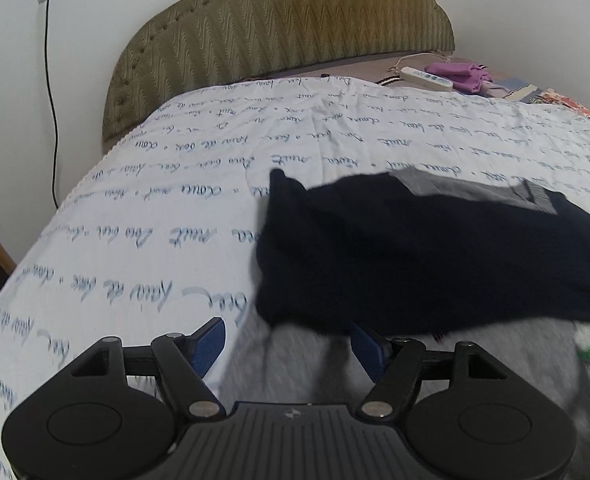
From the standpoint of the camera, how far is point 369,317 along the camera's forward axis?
0.175m

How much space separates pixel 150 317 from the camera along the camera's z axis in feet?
0.639

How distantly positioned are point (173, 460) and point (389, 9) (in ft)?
5.222

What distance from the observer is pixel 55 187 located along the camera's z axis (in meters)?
0.617

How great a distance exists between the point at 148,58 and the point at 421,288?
829 mm

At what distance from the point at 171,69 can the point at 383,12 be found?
1014 mm

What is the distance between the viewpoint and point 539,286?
0.168m

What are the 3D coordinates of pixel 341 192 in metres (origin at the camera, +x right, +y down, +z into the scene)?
(0.043, -0.045, 0.273)

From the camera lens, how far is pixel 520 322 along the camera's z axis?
0.165 metres

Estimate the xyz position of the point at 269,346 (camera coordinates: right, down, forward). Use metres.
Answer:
(-0.015, 0.063, 0.167)

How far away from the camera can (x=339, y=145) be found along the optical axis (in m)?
0.365

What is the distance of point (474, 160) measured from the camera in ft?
1.088

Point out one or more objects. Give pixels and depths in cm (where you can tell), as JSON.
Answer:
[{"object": "white quilt", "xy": [137, 227], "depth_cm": 27.0}, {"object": "olive padded headboard", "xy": [275, 37], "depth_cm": 81.3}, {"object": "cable", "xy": [56, 134]}]

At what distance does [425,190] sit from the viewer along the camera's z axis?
26.0 centimetres

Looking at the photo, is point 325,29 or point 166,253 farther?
point 325,29

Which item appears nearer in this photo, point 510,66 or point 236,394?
point 236,394

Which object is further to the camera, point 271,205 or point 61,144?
point 61,144

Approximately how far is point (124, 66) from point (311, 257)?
0.762 meters
